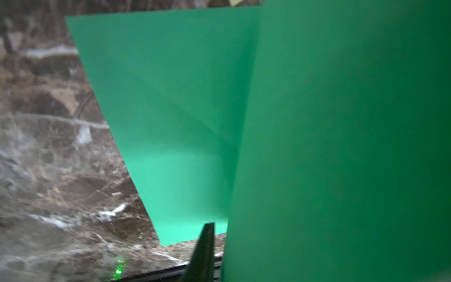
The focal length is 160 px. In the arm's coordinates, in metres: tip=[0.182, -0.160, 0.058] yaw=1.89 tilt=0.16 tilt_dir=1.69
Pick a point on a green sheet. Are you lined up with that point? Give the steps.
Green sheet: at (168, 63)
Going straight down, the gripper lands at: (215, 174)
Error right in the image ≈ -0.025 m
Error up in the image ≈ 0.083 m
Image right, in the arm's axes = (cos(yaw), sin(yaw)) = (cos(1.89), sin(1.89)) = (-0.314, 0.949)
Image up, in the arm's axes = (-sin(yaw), cos(yaw)) = (-0.949, -0.314)
Move = error right * image right + error up * image up = -0.025 * (-0.314, 0.949) + 0.083 * (-0.949, -0.314) = (-0.071, -0.050) m
New position = tip + move = (0.182, -0.160) + (-0.071, -0.050) = (0.111, -0.210) m
Distance to move = sqrt((-0.071)^2 + (-0.050)^2) = 0.087 m
Lined up (within 0.02 m)? 0.087 >= 0.02, so no
